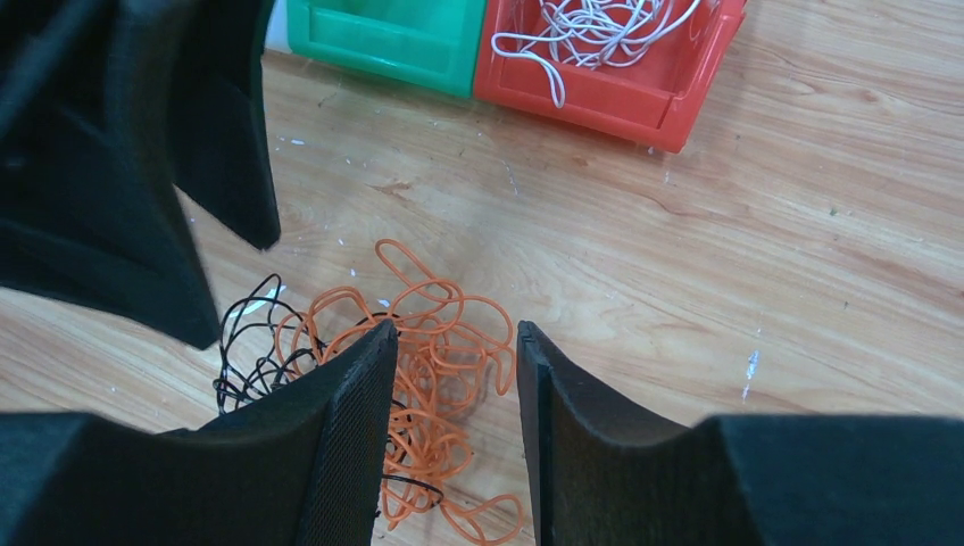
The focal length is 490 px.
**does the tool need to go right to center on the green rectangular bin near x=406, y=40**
No.

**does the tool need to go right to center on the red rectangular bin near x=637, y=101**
Yes.

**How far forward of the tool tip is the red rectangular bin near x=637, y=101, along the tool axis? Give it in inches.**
Roughly 5.9 in.

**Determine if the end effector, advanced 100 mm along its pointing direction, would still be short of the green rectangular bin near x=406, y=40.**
Yes.

